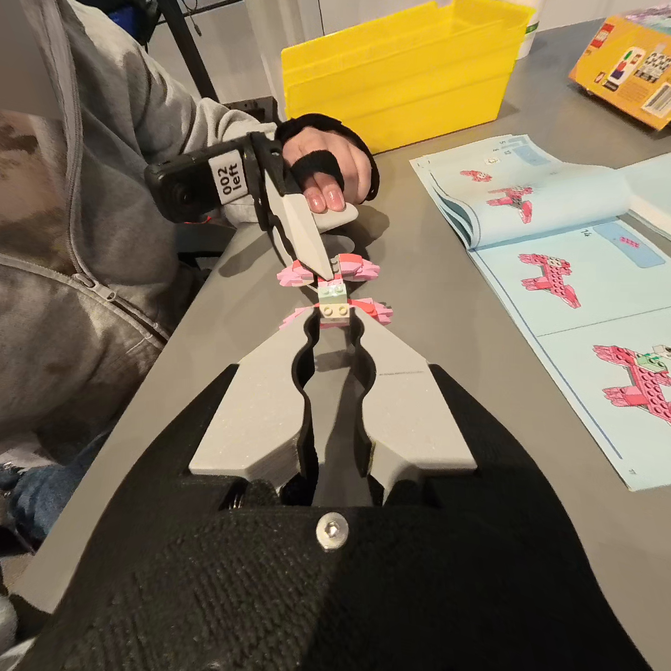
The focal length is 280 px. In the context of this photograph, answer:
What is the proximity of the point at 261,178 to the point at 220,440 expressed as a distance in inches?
8.53

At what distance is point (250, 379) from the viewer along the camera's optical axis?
9.0 centimetres

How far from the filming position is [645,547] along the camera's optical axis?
13.0 centimetres

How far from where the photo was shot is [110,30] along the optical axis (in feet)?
0.834

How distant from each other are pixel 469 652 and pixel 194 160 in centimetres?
29.4

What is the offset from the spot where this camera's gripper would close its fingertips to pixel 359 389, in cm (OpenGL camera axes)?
(1.7, -5.3, -4.9)

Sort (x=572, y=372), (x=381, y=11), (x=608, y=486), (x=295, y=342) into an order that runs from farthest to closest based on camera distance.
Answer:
(x=381, y=11) → (x=572, y=372) → (x=608, y=486) → (x=295, y=342)

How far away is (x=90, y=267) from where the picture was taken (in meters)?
0.232

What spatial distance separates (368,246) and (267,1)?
2.754 m

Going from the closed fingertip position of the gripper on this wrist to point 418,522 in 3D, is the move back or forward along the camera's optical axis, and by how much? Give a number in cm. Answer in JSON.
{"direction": "back", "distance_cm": 10.2}

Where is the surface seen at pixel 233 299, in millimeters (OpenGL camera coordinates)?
(-102, 36, -282)

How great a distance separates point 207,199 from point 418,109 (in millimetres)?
296

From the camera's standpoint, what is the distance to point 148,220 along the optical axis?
0.911 ft

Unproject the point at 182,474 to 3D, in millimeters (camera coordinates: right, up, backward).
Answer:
(-34, -31, -63)

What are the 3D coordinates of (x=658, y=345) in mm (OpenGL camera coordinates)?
(204, -6, -178)

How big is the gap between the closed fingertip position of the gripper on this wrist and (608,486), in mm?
168

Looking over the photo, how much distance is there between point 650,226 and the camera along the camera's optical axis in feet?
0.762

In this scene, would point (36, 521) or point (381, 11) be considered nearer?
point (36, 521)

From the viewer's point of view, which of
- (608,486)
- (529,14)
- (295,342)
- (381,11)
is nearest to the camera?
(295,342)

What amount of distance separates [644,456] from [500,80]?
1.403ft

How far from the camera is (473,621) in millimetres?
40

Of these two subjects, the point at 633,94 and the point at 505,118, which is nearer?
the point at 633,94

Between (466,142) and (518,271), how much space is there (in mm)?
243

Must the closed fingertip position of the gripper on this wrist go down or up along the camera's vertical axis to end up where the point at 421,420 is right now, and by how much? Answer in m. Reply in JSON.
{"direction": "down", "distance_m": 0.036}

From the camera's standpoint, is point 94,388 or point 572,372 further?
point 94,388

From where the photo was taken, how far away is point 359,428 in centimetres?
7.5

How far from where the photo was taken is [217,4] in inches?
82.80
